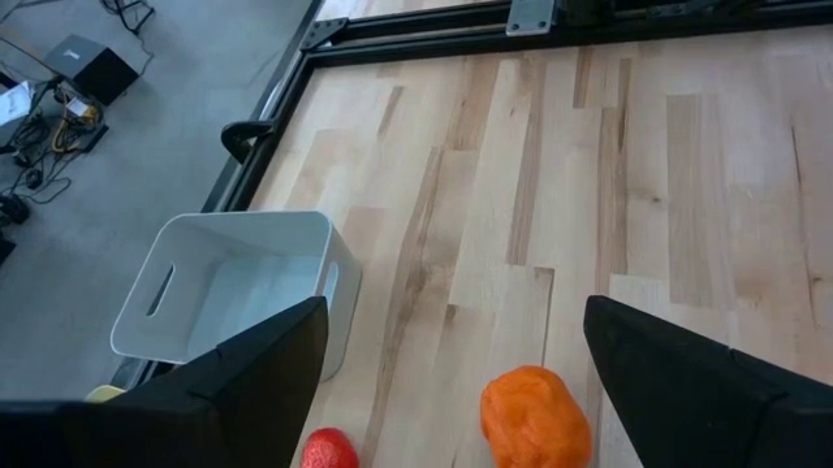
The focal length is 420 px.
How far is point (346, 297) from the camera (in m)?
0.383
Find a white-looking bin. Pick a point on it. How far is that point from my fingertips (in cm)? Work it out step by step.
Where the fingertips would meet: pixel (459, 311), depth ≈ 11.0 cm
White-looking bin: pixel (236, 265), depth ≈ 46.4 cm
Ahead = object depth - fingertip depth = 46.4 - 11.0 = 35.4 cm
Right of the fingertips ≈ -21.4 cm
Down from the fingertips ≈ 1.1 cm
Total distance = √(ahead² + right² + down²) = √(35.4² + (-21.4)² + 1.1²) = 41.4 cm
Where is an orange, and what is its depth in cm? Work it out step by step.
Position in the image: (534, 421)
Edges: (480, 417), (585, 417)
Span in the image = 585 - 480 = 105 px
Physical span ≈ 6.4 cm
Distance = focal length · physical span / span in the image = 420 · 6.4 / 105 = 25.6 cm
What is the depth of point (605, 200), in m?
0.377
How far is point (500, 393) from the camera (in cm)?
27.2
